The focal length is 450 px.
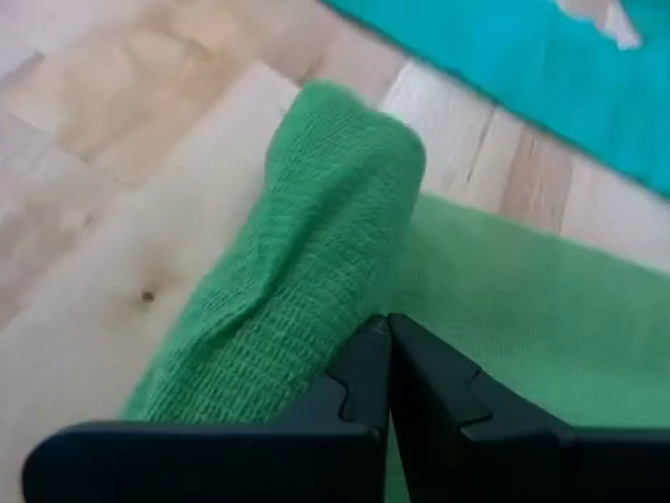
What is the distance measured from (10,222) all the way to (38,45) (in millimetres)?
57

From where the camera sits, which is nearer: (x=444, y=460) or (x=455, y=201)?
(x=444, y=460)

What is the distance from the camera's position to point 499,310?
0.145 metres

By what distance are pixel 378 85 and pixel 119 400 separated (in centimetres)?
13.9

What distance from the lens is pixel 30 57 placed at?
129 mm

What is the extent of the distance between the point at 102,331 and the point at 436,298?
0.093 m

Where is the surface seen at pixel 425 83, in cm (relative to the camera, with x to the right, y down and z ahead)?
(3.7, -7.0, 18.7)

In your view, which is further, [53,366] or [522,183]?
[522,183]

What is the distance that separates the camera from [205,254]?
0.125 meters

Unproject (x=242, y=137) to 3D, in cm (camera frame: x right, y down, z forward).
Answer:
(-2.9, -3.6, 14.4)

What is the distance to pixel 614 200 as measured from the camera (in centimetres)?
20.3

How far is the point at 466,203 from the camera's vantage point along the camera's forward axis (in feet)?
0.546

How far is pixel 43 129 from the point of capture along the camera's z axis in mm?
122

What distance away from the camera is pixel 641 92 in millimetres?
244

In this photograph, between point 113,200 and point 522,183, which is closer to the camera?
point 113,200

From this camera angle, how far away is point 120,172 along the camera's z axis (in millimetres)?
125

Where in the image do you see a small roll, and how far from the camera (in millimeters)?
(310,238), 109 millimeters

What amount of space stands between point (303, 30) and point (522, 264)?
119 millimetres
